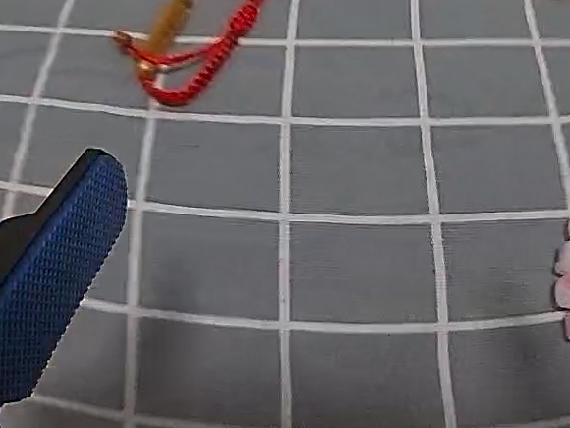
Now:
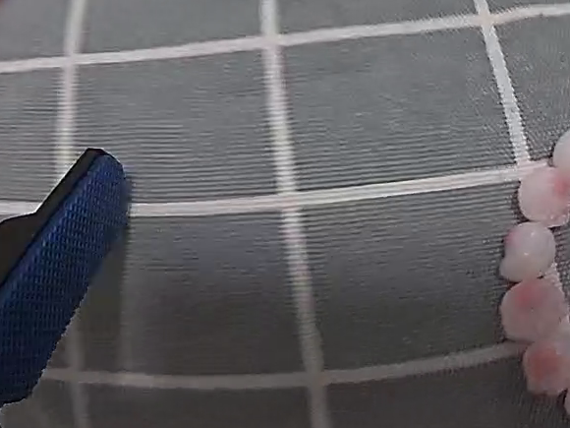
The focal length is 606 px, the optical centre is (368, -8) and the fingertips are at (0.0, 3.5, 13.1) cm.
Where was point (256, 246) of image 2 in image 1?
[415, 246]
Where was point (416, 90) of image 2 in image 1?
[512, 160]
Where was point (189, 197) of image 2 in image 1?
[373, 213]
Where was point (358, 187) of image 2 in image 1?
[476, 213]
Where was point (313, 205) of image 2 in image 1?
[449, 222]
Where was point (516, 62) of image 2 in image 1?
out of view
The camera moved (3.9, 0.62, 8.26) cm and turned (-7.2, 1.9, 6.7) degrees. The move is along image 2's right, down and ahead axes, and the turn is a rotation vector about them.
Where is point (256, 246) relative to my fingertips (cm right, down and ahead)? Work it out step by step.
Match in image 1: (415, 246)
Lens distortion: too large to triangulate
Depth ~ 11.1 cm
Right of the camera ~ -2.2 cm
Down from the camera ~ 5.0 cm
From the fingertips = (right, down, depth) - fingertips = (-2.2, 5.0, 11.1) - (0.0, 3.5, 13.1) = (-2.2, 1.5, -2.0) cm
Between the fingers? maybe
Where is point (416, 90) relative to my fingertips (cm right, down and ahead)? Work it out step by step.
Match in image 1: (512, 160)
Lens distortion: too large to triangulate
Depth ~ 13.1 cm
Right of the camera = (x - centre x) * depth / focal length = (416 - 368) * 13.1 / 606 = 1.0 cm
Down from the camera = (y - centre y) * depth / focal length = (90 - (-8)) * 13.1 / 606 = 2.1 cm
From the fingertips = (right, down, depth) - fingertips = (1.0, 2.1, 13.1) - (0.0, 3.5, 13.1) = (1.0, -1.4, 0.0) cm
Between the fingers? maybe
